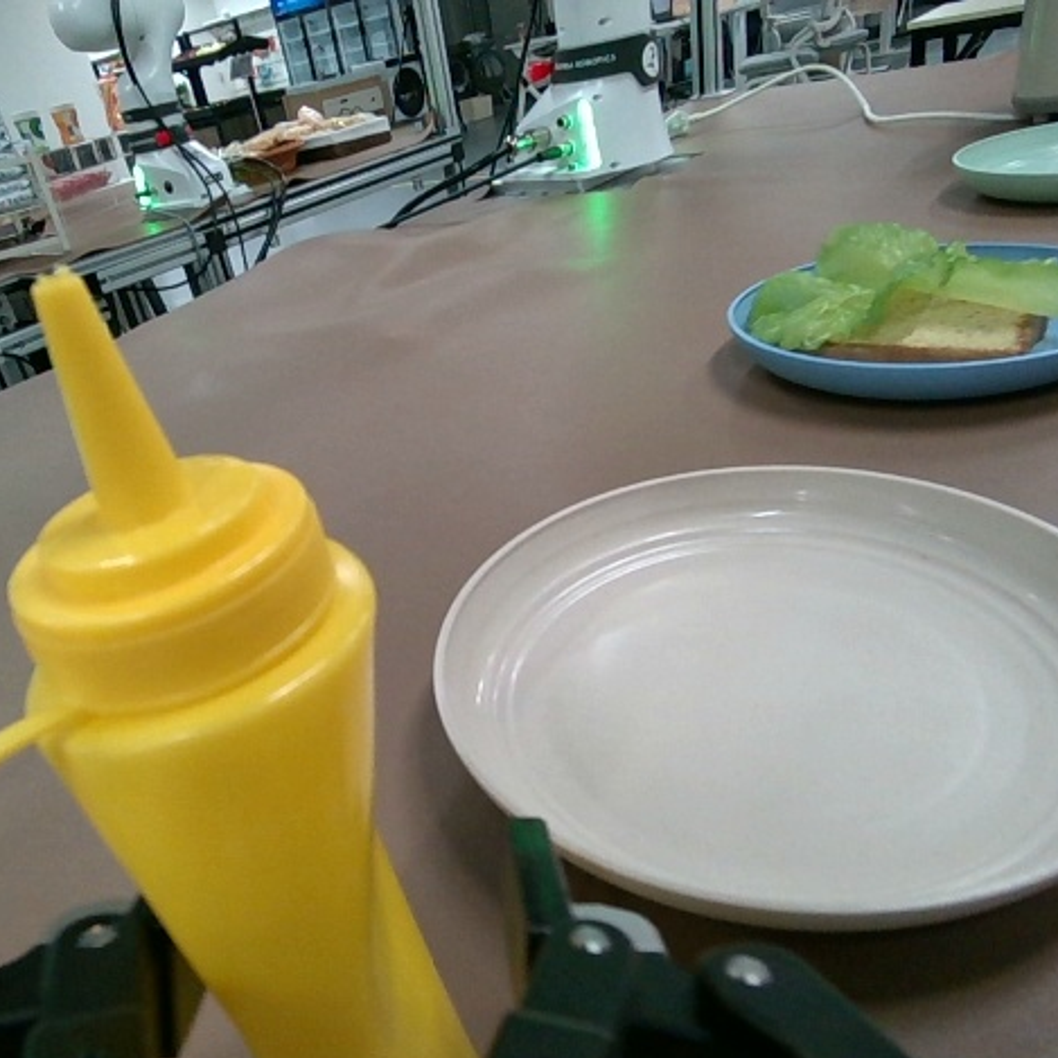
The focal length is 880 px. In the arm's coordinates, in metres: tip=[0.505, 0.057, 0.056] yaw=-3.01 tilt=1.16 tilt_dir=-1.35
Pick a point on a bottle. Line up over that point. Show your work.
Bottle: at (233, 770)
Where the gripper would land: (439, 1036)
Gap right in the image ≈ 0.000 m
Gap up in the image ≈ -0.036 m (measured parallel to the ground, though from here the point appears above the landing spot)
Image right, in the arm's axes = (cos(yaw), sin(yaw)) = (cos(-3.01), sin(-3.01)) = (-0.991, -0.131)
Image up, in the arm's axes = (-sin(yaw), cos(yaw)) = (0.131, -0.991)
Move = gap right × image right + gap up × image up = 0.000 × (-0.991, -0.131) + (-0.036) × (0.131, -0.991) = (-0.005, 0.036) m
New position = tip + move = (0.505, 0.057) + (-0.005, 0.036) = (0.500, 0.093) m
Length of the move = √((-0.005)² + 0.036²) = 0.036 m
Lined up before the move (within 0.02 m)? 0.036 ≥ 0.02, so no
